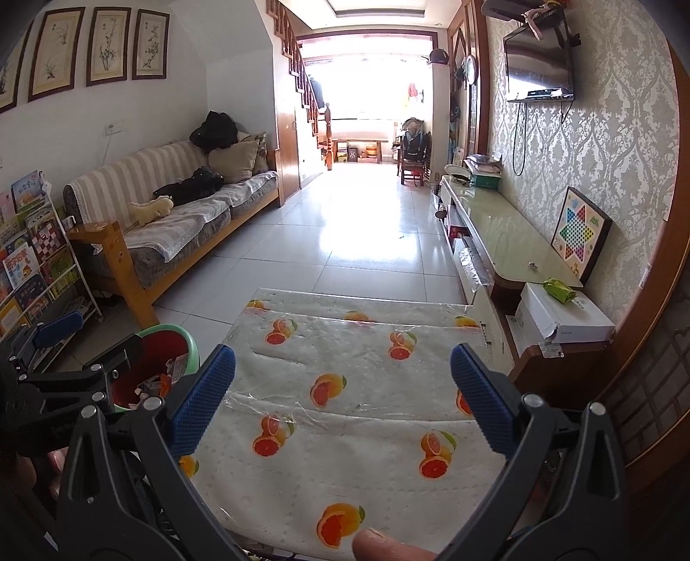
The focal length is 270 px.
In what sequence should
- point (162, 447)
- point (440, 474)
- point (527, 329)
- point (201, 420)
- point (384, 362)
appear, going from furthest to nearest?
point (527, 329)
point (384, 362)
point (440, 474)
point (201, 420)
point (162, 447)

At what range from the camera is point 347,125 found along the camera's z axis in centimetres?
445.5

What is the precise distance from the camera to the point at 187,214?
4.596ft

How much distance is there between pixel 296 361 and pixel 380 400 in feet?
0.560

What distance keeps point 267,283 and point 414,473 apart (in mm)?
1318

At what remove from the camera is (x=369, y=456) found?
0.311 meters

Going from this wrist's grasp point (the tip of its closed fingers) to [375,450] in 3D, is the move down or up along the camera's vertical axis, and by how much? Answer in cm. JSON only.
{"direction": "down", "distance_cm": 22.4}

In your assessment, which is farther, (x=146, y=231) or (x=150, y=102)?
(x=150, y=102)

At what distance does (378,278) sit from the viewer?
150.2cm

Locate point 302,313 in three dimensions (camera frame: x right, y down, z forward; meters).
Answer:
(-0.090, 0.097, 0.586)

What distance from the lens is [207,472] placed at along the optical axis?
0.267 meters

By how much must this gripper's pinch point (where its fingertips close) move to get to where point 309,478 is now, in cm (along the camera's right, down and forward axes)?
(-4.8, 24.9, 15.1)

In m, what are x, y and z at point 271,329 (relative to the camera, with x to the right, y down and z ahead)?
(-0.153, 0.125, 0.541)

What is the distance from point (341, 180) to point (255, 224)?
5.467ft

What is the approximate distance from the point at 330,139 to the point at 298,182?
1434 mm

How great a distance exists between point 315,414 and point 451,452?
221mm

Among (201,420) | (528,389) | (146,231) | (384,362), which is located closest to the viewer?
(201,420)

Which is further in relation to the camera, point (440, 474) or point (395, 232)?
point (395, 232)

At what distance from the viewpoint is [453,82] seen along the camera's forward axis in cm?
244.9

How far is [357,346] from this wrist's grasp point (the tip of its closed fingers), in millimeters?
387

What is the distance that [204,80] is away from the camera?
2041 millimetres

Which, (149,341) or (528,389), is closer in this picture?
(149,341)

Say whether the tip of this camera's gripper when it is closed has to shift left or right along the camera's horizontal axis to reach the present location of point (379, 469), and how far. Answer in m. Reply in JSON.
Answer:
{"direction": "right", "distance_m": 0.050}

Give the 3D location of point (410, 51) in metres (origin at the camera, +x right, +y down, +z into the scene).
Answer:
(1.002, -3.257, 2.843)

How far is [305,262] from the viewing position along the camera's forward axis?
166.4cm

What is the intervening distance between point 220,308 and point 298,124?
2483 mm

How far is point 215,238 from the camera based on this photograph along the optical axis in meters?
1.584
